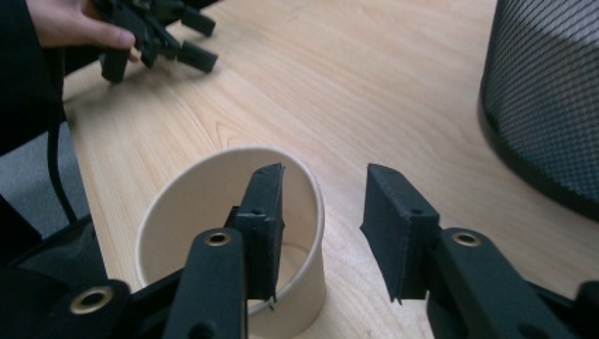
Who is nearer to the camera, point 184,129 or point 40,216? -> Looking at point 184,129 and point 40,216, what sits nearer the lens is point 184,129.
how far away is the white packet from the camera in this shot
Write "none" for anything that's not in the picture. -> none
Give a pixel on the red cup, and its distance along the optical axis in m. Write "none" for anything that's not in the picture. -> none
Check whether the camera can see a paper cup. -> Yes.
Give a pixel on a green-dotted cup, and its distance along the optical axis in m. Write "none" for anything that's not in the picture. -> none
